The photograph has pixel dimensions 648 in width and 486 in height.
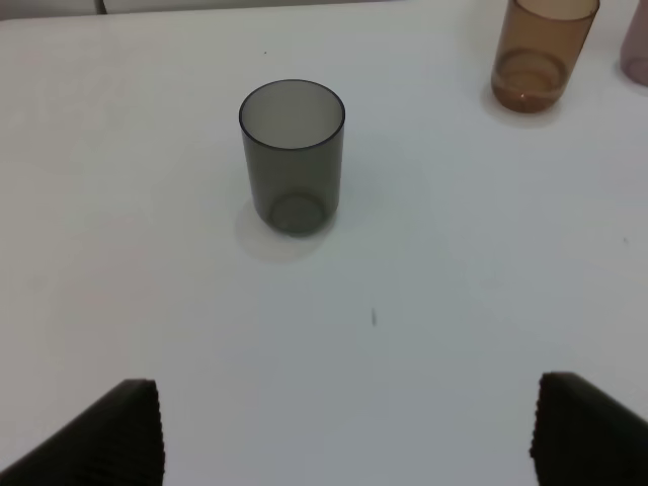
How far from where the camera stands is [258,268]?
0.435 metres

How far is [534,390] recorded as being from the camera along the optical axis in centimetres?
36.2

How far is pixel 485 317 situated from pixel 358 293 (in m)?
0.084

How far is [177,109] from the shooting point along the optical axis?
55.0 centimetres

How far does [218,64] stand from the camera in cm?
59.4

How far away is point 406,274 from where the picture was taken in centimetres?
42.8

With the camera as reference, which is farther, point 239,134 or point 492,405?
point 239,134

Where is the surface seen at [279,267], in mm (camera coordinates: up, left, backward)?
(-21, 30, -435)

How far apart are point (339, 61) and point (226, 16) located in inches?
5.51

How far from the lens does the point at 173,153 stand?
0.513 metres

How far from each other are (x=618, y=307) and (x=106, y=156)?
0.400 metres

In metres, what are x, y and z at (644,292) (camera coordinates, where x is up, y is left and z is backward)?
(-0.036, -0.213, -0.412)

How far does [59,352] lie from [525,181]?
1.162 feet

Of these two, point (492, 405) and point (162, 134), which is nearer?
point (492, 405)

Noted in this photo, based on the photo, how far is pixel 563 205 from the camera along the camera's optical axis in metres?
0.463

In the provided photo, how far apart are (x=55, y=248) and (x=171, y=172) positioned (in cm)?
10.6

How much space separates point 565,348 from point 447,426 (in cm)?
9.2

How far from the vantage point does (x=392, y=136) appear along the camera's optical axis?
1.703ft

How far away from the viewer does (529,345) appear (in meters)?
0.387

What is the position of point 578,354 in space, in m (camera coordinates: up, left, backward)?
(-0.071, -0.156, -0.378)
